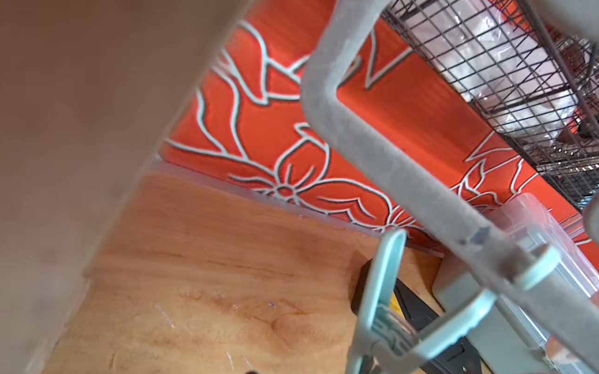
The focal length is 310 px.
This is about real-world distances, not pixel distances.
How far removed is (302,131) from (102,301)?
251 mm

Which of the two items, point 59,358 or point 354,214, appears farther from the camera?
point 354,214

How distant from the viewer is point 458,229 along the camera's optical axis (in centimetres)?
7.3

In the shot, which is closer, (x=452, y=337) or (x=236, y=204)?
(x=452, y=337)

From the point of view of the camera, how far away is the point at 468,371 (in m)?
0.082

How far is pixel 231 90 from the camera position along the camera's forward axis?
356 mm

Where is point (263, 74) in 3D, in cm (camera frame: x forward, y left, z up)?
(34.7, 3.3, 10.8)

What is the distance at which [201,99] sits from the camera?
0.355 m

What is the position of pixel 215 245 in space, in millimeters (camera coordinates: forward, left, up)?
(350, 84, -58)

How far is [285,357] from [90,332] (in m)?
0.158

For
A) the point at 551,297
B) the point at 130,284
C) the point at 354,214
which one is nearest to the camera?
the point at 551,297

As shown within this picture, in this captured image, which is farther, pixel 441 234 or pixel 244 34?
pixel 244 34

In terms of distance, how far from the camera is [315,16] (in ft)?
1.025

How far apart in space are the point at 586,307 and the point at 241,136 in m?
0.369

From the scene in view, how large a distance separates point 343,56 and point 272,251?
1.069ft

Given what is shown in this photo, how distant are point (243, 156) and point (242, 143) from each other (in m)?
0.019

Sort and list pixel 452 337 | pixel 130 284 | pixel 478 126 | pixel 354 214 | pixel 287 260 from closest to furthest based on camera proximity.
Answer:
1. pixel 452 337
2. pixel 130 284
3. pixel 287 260
4. pixel 478 126
5. pixel 354 214

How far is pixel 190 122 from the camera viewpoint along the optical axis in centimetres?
37.3

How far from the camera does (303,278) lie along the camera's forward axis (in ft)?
1.270

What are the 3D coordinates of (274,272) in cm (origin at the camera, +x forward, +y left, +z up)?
(36.9, 2.6, -9.3)

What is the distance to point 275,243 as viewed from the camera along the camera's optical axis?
397mm

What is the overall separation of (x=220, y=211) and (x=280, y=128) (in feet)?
0.379

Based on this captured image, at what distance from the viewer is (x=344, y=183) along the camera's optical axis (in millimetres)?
476
